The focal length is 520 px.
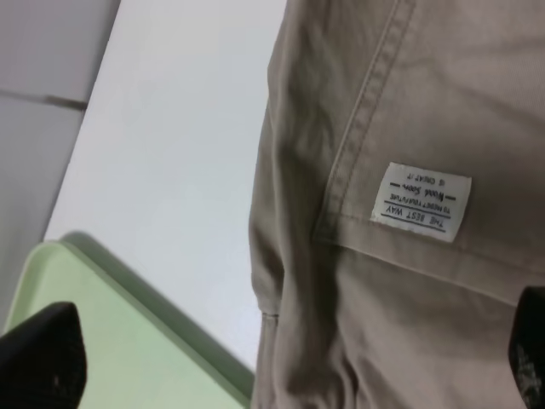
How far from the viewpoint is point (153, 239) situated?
0.30 meters

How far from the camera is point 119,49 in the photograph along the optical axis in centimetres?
32.4

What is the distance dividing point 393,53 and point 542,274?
0.348ft

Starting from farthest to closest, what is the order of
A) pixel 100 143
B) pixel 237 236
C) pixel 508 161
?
pixel 100 143
pixel 237 236
pixel 508 161

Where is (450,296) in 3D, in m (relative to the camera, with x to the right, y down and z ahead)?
(0.063, 0.033, 0.183)

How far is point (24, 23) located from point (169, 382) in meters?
0.23

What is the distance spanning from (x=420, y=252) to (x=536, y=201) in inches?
1.67

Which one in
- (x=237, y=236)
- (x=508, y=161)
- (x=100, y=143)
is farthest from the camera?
(x=100, y=143)

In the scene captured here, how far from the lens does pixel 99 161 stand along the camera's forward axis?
0.33 metres

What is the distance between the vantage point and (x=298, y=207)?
0.712 ft

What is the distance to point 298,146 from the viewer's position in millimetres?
220

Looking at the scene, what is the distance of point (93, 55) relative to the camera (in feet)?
1.13

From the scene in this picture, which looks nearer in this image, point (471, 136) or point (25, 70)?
point (471, 136)

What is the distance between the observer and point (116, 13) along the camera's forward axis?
342 mm

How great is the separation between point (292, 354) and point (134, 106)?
18.8cm

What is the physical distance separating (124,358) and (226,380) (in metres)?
0.08

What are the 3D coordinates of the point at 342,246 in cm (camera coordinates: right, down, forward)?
(2.9, 1.8, 21.0)

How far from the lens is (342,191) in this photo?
0.21 m

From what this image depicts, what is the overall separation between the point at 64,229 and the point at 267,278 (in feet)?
0.58

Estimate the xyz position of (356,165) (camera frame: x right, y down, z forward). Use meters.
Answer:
(0.035, -0.015, 0.213)

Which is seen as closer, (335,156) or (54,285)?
(335,156)

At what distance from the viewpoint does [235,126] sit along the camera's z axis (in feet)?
0.89

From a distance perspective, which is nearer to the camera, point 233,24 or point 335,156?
point 335,156
